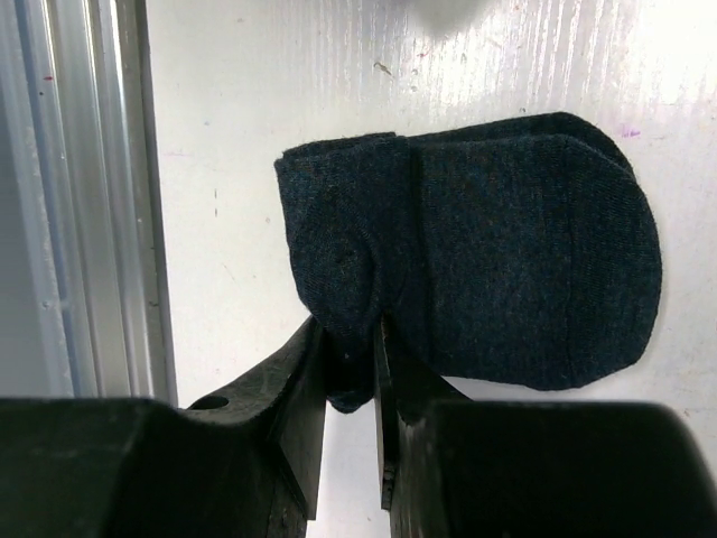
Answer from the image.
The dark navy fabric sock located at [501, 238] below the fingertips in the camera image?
No
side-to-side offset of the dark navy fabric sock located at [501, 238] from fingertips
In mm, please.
45 millimetres right
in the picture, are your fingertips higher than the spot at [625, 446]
Yes
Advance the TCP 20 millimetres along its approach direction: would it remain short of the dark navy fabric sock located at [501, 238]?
No
